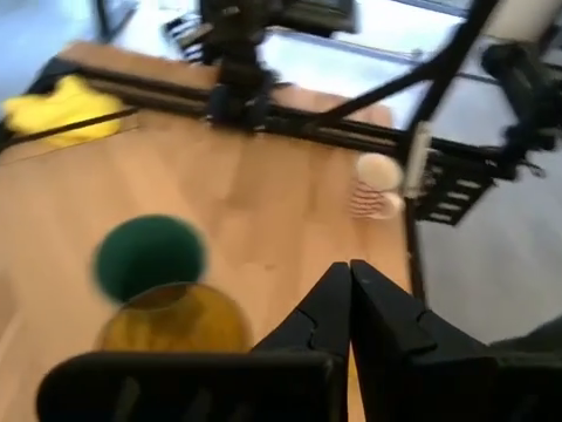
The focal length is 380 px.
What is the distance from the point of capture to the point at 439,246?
1.747 metres

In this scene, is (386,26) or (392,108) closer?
(392,108)

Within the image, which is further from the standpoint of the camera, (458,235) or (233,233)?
(458,235)

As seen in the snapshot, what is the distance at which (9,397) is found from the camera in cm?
46.8

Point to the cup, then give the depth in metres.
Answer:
[149, 257], 0.333 metres

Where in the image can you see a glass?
(176,324)

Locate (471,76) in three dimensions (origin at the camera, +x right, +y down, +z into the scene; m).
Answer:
(1.449, -1.021, 2.766)

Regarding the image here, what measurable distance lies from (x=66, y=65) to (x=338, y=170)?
23.36 inches

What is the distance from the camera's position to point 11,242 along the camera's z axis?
1.409 feet

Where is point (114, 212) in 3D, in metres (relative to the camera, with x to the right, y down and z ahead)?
(-0.197, 0.002, 0.469)

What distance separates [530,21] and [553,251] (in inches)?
80.62

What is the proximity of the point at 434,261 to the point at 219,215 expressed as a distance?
133.3 centimetres

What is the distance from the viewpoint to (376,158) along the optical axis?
0.652 m

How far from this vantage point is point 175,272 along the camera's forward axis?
0.331 m

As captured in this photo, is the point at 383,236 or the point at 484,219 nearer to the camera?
the point at 383,236

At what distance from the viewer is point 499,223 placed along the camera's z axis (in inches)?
74.58

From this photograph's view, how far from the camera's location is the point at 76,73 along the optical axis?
2.629 ft

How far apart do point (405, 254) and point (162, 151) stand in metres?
0.487

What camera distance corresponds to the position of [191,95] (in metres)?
0.820
